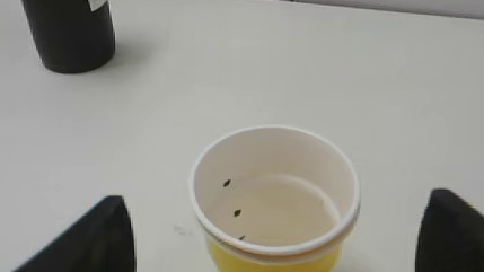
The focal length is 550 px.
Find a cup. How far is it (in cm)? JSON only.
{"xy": [274, 190], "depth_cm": 26.0}
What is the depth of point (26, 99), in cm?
39.3
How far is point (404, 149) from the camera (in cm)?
35.5
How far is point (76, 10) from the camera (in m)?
0.388
